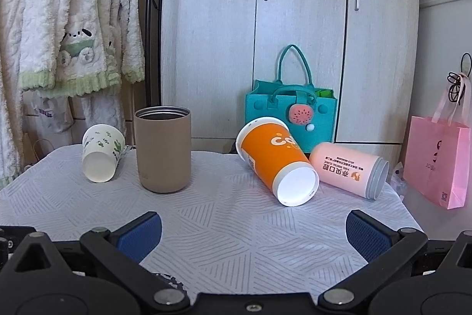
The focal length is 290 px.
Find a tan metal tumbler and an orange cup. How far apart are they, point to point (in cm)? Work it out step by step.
Tan metal tumbler: at (163, 149), depth ≈ 35.0 cm
Orange cup: at (275, 160), depth ≈ 36.6 cm
Difference across the image ≈ 14.3 cm
Depth difference = 36.6 - 35.0 = 1.6 cm
Total distance = √(difference across the image² + depth difference²) = √(14.3² + 1.6²) = 14.4 cm
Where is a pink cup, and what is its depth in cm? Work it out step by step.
Location: (350, 170)
Opposite edges: (339, 188), (354, 149)
Size in pixels = √((354 - 339)² + (188 - 149)²) = 42 px
Physical size ≈ 5.9 cm
Depth = focal length · physical size / size in pixels = 290 · 5.9 / 42 = 40.7 cm
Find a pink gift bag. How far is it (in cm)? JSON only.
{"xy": [437, 161], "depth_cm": 81.9}
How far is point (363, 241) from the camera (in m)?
0.107
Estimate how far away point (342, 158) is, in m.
0.394
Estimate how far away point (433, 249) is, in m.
0.075
